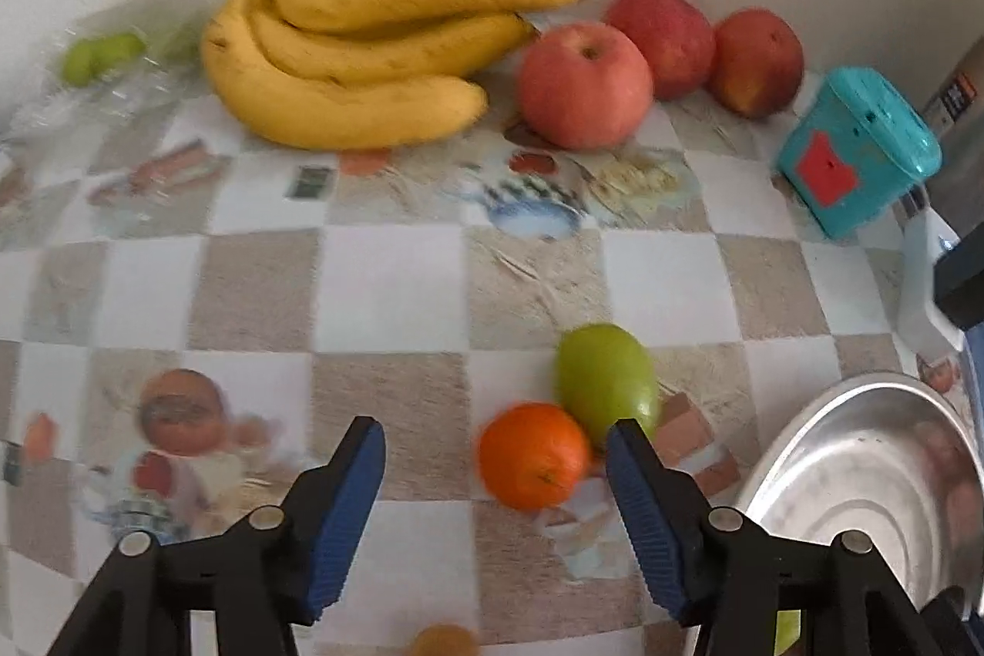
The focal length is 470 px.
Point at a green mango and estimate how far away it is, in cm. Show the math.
Location: (604, 371)
Edges: (559, 396), (653, 370)
Apparent size = sqrt((653 - 559)**2 + (396 - 370)**2) = 98 px
True size ~ 3.7 cm
Depth = focal length * true size / apparent size = 470 * 3.7 / 98 = 17.7 cm
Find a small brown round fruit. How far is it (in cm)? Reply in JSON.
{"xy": [441, 650], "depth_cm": 13.3}
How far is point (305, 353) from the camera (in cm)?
19.4
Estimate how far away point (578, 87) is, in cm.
21.3
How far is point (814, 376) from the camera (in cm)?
20.6
